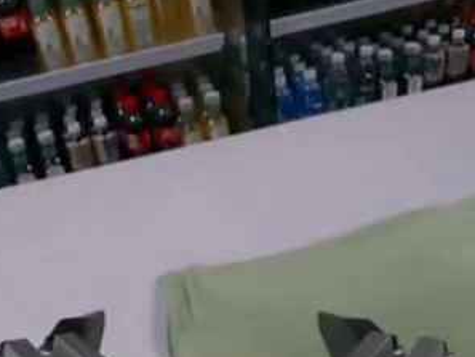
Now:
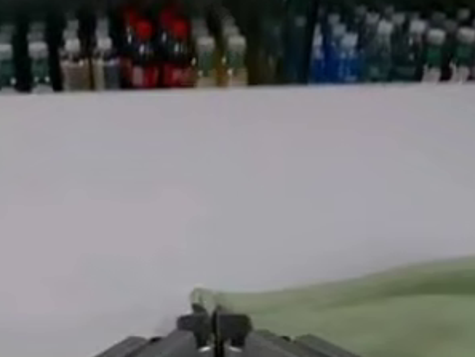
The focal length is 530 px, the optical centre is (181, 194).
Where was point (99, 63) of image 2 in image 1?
[99, 138]
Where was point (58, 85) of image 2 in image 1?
[67, 164]
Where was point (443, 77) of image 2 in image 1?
[401, 89]
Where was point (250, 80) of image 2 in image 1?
[231, 128]
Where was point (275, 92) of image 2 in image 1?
[220, 140]
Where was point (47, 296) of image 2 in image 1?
[77, 301]
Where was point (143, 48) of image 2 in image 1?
[133, 118]
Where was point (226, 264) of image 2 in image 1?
[187, 261]
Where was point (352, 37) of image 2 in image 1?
[311, 71]
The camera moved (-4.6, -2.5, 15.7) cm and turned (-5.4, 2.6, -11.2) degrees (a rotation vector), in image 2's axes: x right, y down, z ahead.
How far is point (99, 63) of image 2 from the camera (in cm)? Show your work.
In image 1: (99, 138)
Lens distortion: small
With the camera's turn undone = (99, 138) rotated by (5.4, -2.6, 11.2) degrees = (91, 69)
Parallax in x = 91 - 99 = -8 px, too small to triangulate
Estimated depth ~ 114.2 cm
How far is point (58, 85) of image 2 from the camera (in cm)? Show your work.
In image 1: (67, 164)
Lens distortion: small
With the camera's turn undone = (67, 164) rotated by (5.4, -2.6, 11.2) degrees = (53, 89)
Parallax in x = 53 - 58 = -5 px, too small to triangulate
Estimated depth ~ 120.4 cm
